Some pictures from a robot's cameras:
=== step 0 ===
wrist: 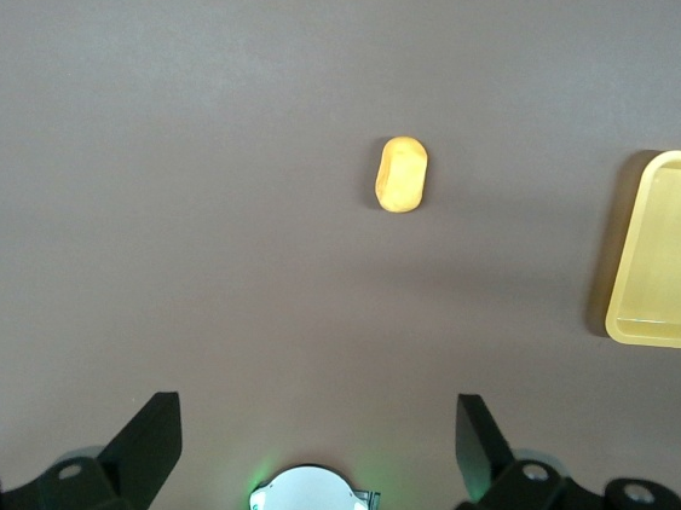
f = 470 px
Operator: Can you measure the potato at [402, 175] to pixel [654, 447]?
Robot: 22.9 inches
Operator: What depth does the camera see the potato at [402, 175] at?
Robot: 22.1 inches
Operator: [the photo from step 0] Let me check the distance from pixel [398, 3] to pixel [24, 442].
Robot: 33.7 inches
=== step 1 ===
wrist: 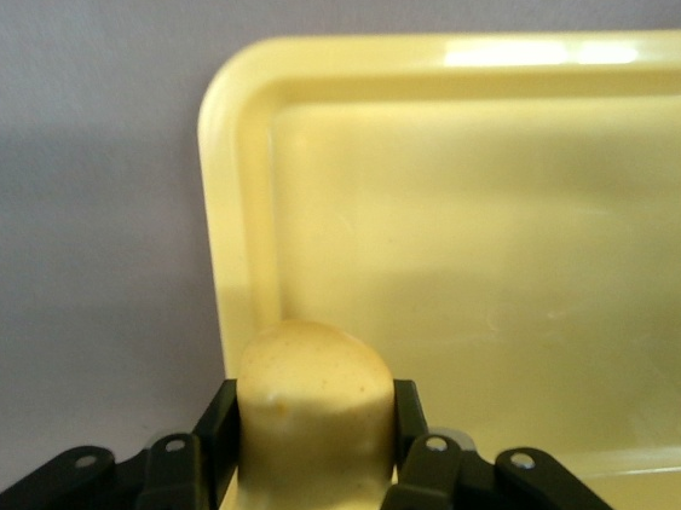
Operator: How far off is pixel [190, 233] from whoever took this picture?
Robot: 9.1 inches
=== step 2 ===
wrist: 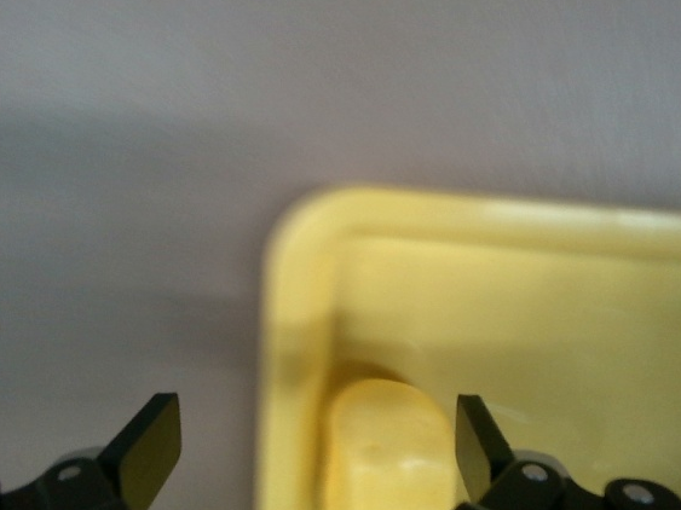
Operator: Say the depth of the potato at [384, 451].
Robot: 8.3 inches
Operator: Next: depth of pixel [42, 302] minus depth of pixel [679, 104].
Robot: 1.7 inches
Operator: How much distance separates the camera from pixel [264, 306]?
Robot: 9.4 inches
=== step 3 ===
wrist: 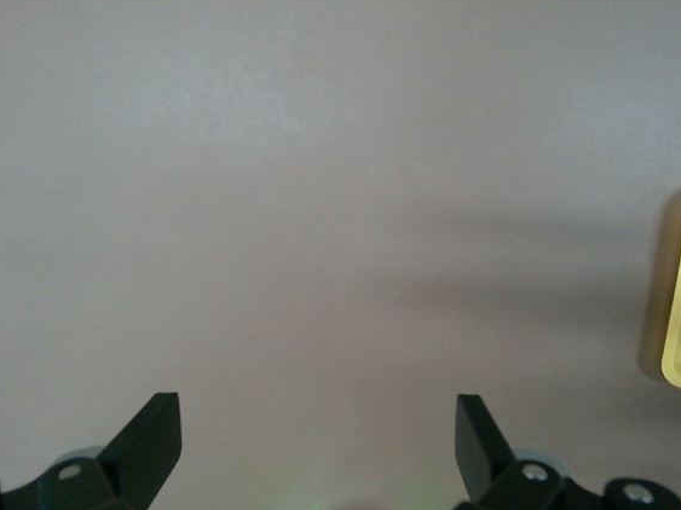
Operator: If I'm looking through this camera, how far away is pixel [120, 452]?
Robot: 4.6 inches
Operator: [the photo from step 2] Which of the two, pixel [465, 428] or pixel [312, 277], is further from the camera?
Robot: pixel [312, 277]
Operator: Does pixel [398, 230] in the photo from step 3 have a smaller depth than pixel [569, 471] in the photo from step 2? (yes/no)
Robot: no
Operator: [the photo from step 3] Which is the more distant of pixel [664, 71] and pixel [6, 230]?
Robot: pixel [6, 230]
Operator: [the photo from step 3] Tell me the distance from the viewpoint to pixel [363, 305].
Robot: 25.5 inches
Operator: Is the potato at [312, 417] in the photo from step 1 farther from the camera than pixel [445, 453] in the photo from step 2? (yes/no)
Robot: no
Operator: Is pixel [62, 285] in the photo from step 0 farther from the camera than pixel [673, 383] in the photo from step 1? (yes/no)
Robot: yes
